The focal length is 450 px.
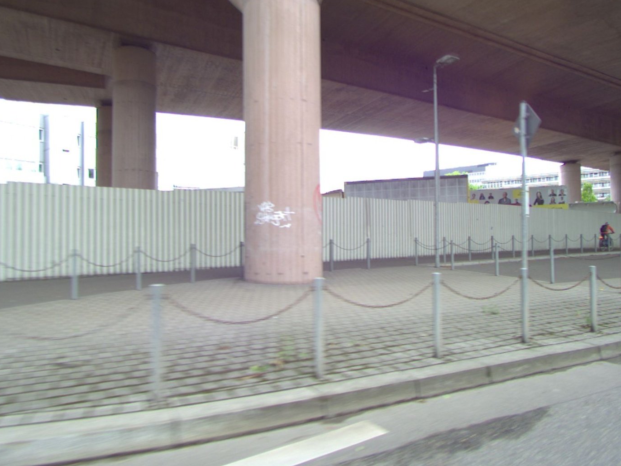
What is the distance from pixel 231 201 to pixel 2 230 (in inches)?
266

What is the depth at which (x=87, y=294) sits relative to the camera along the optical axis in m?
8.98

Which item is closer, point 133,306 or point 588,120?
point 133,306

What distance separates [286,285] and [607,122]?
41.5m

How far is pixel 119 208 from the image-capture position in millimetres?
13284

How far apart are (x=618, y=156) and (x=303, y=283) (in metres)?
44.6

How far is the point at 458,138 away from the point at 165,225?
31675 millimetres

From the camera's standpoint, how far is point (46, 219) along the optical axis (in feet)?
39.9

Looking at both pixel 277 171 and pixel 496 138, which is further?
pixel 496 138

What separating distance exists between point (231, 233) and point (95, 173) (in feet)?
56.4

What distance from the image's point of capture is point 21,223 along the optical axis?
11.8 meters

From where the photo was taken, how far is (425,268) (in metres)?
14.0

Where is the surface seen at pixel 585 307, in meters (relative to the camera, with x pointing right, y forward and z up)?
(4.81, 8.07, -1.25)

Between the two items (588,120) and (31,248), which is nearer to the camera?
(31,248)

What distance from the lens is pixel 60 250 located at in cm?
1236

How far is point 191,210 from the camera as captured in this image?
14.6 meters

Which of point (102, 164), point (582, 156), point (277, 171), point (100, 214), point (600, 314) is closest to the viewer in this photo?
point (600, 314)

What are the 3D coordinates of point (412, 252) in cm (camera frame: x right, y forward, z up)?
(458, 2056, -87)

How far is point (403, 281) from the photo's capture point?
36.2 feet

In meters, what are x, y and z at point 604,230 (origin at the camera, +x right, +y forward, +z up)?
(17.02, 26.75, 0.15)

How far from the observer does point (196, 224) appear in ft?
48.2

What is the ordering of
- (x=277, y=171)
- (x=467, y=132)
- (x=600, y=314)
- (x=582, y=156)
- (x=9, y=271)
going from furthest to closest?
(x=582, y=156), (x=467, y=132), (x=9, y=271), (x=277, y=171), (x=600, y=314)

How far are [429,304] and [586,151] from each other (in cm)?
4527
